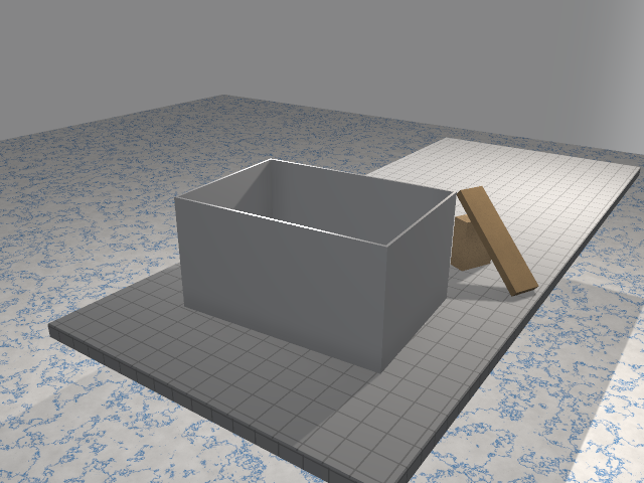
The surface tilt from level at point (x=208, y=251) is 90 degrees.
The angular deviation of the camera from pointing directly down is 67 degrees.
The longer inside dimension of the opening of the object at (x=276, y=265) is 15.6 in.
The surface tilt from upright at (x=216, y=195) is 0 degrees.
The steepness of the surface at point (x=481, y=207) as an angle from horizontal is 40 degrees.
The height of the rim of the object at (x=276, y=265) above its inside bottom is 8.3 in.
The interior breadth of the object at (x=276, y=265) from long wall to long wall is 11.0 in.
